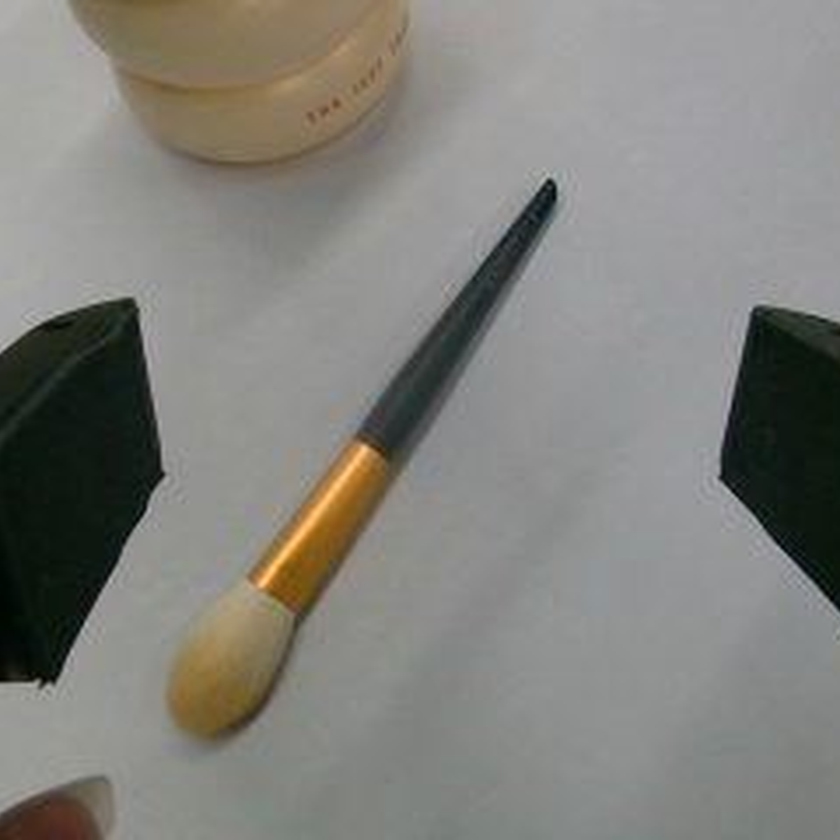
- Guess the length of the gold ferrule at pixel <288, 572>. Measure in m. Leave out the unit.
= 0.044
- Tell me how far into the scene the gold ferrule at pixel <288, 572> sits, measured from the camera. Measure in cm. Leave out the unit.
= 19.3
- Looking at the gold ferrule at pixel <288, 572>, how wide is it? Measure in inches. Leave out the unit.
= 0.6
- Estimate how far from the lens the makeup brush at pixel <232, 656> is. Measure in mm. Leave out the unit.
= 185
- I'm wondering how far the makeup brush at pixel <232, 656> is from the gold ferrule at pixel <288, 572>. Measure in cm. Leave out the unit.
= 2.4
